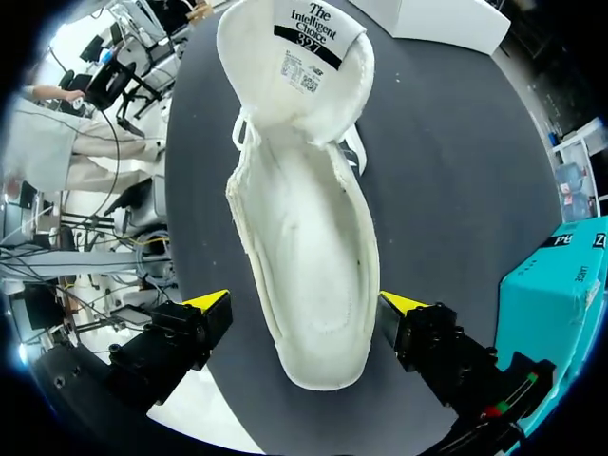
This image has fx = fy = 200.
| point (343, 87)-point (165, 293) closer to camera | point (343, 87) |
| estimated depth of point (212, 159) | 22 centimeters |
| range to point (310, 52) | 6 centimeters |
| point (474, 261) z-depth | 17 centimeters |
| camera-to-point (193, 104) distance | 24 centimeters |
